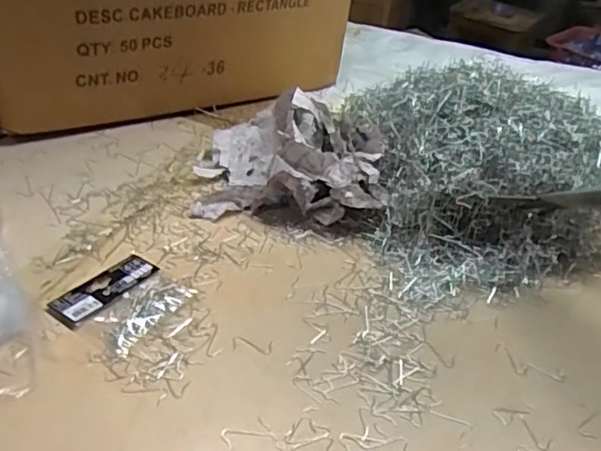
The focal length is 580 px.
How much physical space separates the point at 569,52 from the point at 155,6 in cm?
184.6

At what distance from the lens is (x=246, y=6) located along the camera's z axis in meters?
0.771

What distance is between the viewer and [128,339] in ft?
1.583

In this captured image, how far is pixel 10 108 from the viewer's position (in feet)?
2.264

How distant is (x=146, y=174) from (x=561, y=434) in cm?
51.4

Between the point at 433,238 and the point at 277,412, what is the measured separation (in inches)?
9.73

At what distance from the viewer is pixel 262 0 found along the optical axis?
0.778 metres

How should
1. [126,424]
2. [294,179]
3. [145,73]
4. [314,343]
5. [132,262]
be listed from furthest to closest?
[145,73] > [294,179] > [132,262] > [314,343] > [126,424]

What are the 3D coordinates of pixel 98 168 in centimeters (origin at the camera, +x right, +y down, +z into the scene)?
(-24.5, -7.0, 70.0)

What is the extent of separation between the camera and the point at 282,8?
2.635 ft

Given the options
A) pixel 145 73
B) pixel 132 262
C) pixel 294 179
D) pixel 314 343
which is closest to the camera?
pixel 314 343

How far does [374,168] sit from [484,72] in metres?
0.152

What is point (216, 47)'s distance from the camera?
2.576ft

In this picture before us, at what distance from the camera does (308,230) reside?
0.632 meters

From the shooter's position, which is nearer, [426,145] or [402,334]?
[402,334]

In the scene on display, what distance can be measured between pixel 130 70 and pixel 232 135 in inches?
6.24

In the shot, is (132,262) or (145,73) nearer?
(132,262)

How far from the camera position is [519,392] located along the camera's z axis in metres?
0.478

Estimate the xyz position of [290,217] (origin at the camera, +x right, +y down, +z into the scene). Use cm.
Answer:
(-1.1, -0.9, 64.7)

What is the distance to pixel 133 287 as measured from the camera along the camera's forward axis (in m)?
0.538

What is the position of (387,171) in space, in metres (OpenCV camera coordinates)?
(0.093, -0.058, 0.618)

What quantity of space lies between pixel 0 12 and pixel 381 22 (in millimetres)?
1598
